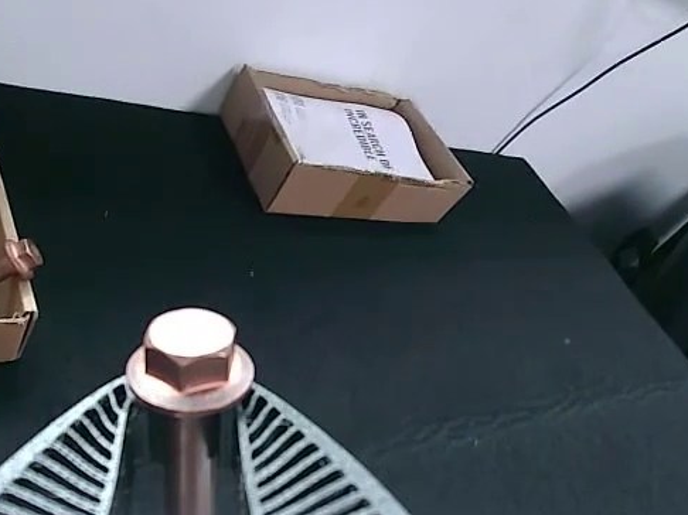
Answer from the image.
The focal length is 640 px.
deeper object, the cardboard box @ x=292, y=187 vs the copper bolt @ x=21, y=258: cardboard box
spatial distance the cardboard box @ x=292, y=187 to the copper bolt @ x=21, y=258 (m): 0.22
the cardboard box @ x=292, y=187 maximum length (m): 0.20
